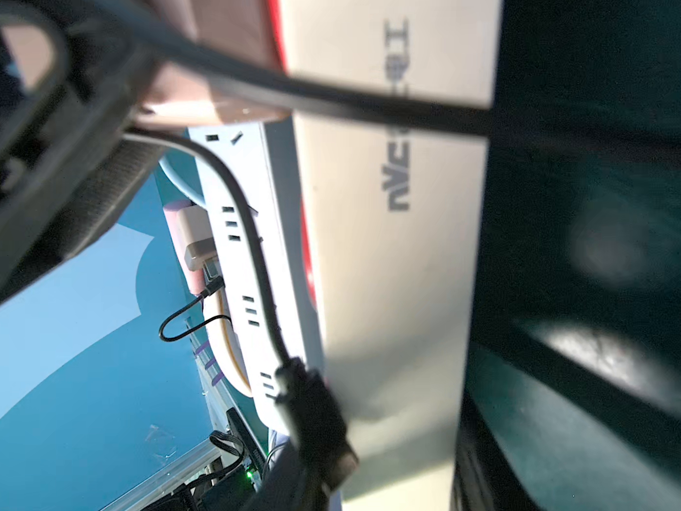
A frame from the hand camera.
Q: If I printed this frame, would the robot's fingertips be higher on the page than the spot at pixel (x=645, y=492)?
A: yes
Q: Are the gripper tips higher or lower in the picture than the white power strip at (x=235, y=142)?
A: lower
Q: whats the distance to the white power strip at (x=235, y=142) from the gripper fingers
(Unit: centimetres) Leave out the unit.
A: 10.9
